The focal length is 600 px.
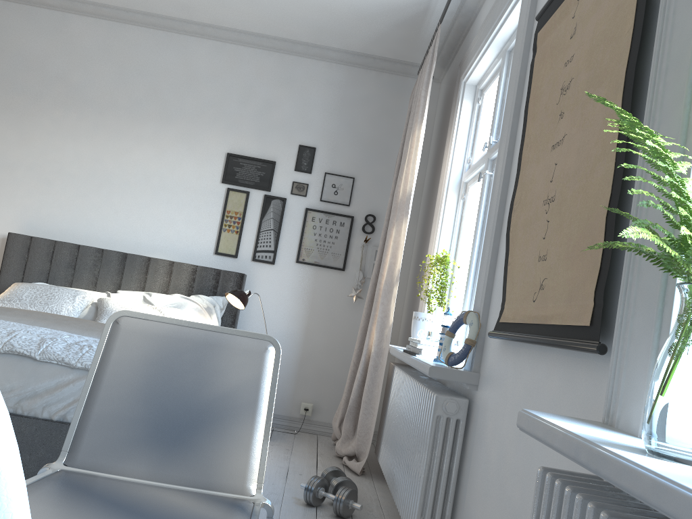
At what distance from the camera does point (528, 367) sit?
171cm

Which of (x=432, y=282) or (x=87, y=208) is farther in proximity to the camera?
(x=87, y=208)

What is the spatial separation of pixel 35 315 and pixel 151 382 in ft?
6.52

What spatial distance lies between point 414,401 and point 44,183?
3317 mm

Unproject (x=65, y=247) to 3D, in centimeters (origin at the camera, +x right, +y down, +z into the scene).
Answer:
(-197, -16, 421)

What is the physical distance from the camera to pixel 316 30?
4223 mm

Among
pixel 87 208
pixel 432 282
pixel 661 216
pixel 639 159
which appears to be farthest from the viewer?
pixel 87 208

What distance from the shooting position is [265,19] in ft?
13.8

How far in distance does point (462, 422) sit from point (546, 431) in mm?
1167

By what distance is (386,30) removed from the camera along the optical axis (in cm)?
406

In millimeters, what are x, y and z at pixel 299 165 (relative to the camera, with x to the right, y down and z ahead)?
(-346, -782, 4481)

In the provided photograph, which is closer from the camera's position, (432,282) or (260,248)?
(432,282)

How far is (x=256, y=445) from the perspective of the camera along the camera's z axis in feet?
4.47

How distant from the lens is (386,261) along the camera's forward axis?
11.7 feet

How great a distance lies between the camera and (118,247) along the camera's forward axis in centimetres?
439

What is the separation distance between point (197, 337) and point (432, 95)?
3.63 m

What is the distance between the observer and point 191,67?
4.50 metres

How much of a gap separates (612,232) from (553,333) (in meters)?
0.32

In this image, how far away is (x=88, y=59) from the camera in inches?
176

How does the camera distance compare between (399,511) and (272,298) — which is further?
(272,298)

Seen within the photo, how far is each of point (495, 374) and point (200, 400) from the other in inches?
41.0

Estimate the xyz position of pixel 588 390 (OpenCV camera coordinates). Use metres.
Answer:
(0.54, 0.27, 1.32)

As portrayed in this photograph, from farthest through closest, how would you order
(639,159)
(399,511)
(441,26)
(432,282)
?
(441,26) > (432,282) > (399,511) > (639,159)
